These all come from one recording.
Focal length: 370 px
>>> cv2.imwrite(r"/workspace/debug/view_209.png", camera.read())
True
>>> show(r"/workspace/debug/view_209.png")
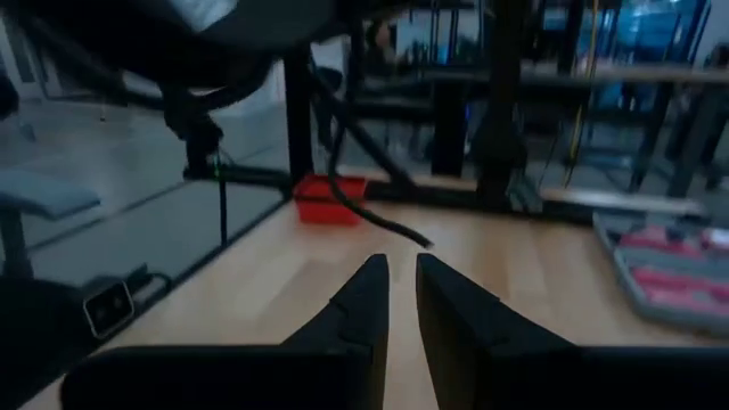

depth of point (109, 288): 0.35 meters
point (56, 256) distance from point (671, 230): 2.39 meters
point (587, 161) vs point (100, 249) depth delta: 0.75 meters
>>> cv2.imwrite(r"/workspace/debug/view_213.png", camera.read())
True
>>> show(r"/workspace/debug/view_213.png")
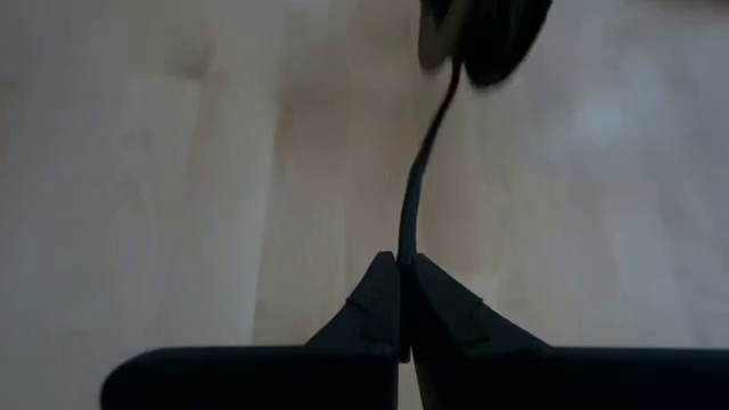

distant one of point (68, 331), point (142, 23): Point (142, 23)
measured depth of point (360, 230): 0.20 meters
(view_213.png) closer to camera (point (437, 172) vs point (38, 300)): Point (38, 300)
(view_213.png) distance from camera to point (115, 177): 0.18 meters
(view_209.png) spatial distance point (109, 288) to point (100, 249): 1.94 meters
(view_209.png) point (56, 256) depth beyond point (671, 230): 1.28 meters
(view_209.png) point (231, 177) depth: 0.78 meters
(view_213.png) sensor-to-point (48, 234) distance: 0.17 meters
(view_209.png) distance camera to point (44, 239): 2.00 meters
